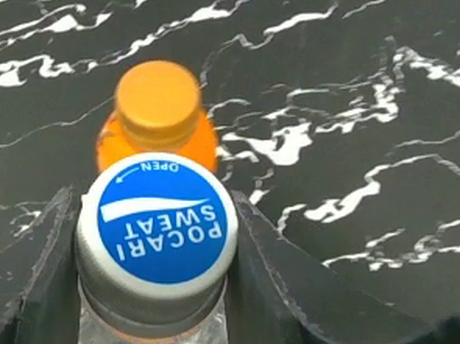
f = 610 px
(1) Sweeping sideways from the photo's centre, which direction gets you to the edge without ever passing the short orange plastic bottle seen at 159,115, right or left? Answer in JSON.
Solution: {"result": "right"}
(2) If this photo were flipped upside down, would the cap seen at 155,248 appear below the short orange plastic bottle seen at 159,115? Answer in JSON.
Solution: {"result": "no"}
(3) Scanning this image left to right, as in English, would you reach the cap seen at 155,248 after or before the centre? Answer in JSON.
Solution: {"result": "before"}
